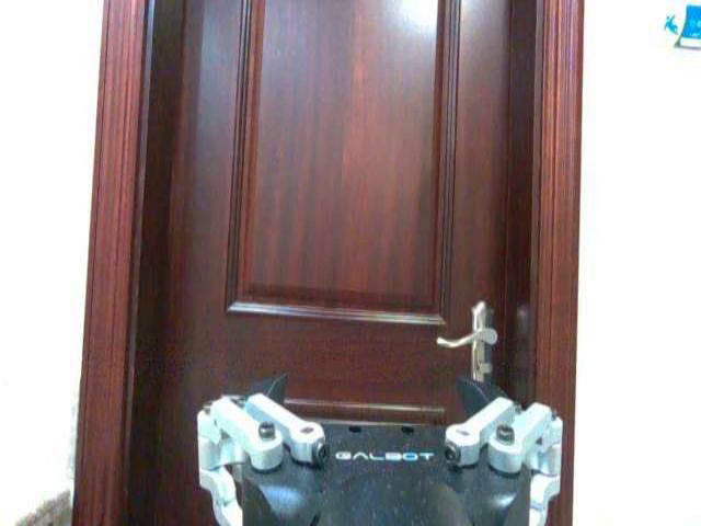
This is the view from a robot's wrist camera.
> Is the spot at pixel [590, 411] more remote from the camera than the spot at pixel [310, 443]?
yes
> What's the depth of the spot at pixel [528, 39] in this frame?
Looks like 66.6 centimetres.
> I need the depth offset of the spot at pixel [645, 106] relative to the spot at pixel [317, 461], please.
Roughly 51.6 centimetres farther from the camera.
